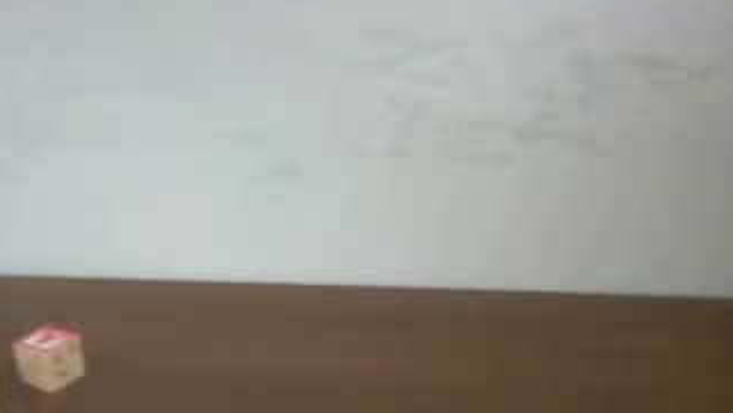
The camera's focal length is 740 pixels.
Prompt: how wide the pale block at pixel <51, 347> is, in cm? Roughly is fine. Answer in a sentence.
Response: A gripper closing on the pale block at pixel <51, 347> needs an opening of about 4 cm.

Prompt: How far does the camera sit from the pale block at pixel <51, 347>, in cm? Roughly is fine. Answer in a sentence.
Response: Measured from the camera, the pale block at pixel <51, 347> is 49 cm away.

